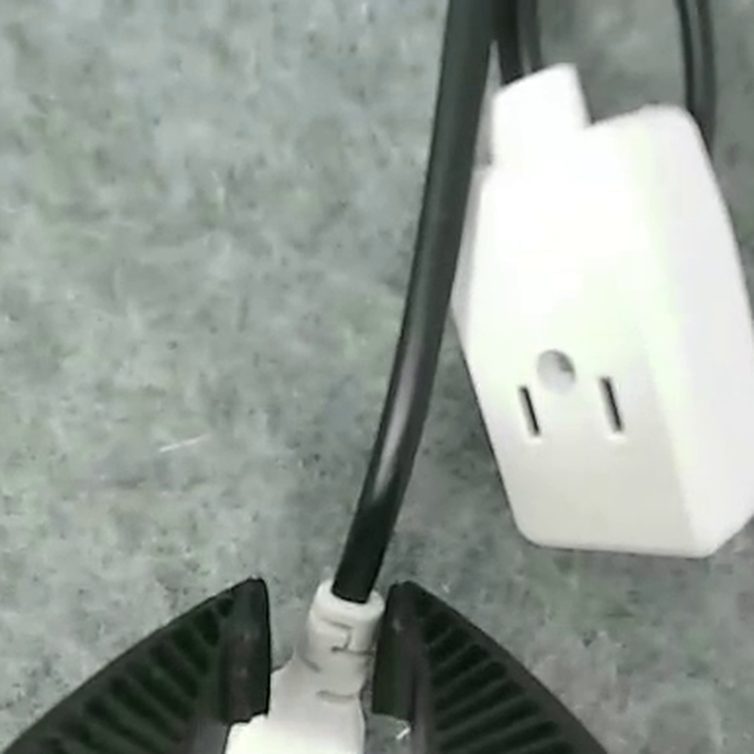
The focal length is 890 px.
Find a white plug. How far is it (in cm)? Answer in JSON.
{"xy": [606, 328], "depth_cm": 10.6}
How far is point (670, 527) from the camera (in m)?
0.110
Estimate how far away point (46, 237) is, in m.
0.124
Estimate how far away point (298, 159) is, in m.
0.120
